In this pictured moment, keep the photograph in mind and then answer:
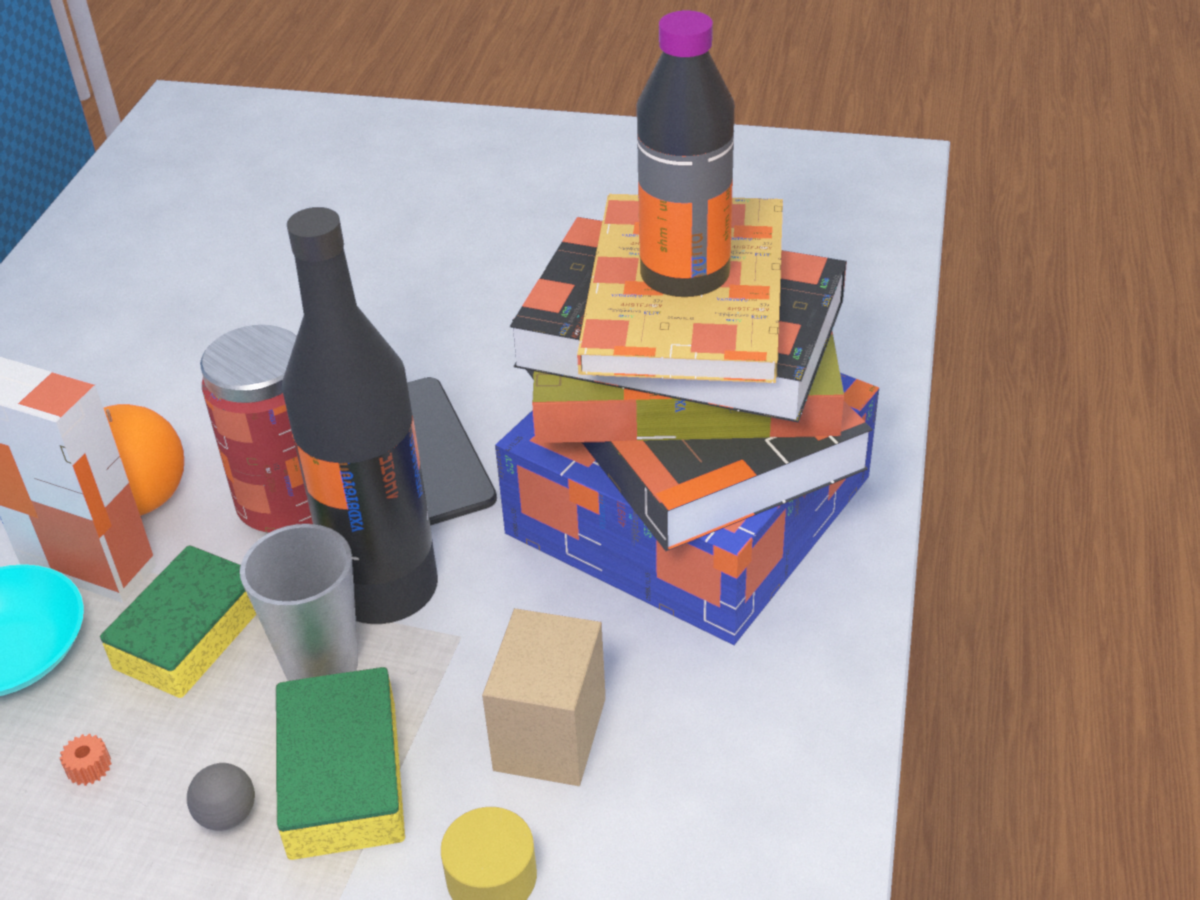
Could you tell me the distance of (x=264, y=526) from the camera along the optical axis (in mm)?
1082

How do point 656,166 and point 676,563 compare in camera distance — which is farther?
point 676,563

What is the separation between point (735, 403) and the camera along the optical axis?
36.80 inches

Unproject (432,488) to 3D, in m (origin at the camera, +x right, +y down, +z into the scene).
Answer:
(-0.123, 0.028, 1.111)

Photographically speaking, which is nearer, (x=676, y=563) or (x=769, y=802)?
(x=769, y=802)

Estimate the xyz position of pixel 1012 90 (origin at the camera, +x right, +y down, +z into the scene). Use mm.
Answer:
(745, -649, 2722)

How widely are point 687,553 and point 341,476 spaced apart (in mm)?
225

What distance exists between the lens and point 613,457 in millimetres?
974

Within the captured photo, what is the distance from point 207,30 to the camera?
118.40 inches

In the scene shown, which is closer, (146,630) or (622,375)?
(622,375)

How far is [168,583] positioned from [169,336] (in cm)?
32.5

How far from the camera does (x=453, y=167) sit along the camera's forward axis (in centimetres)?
145.1

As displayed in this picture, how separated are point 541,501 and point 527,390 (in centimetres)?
18.9

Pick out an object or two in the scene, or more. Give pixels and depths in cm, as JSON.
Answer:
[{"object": "cup", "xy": [311, 622], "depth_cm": 92.4}, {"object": "sponge", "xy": [337, 764], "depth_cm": 89.7}]

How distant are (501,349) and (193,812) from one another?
487 mm

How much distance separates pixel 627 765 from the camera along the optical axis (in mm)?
934

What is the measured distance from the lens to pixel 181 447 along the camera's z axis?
1.102 m

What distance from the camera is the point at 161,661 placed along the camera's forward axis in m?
0.964
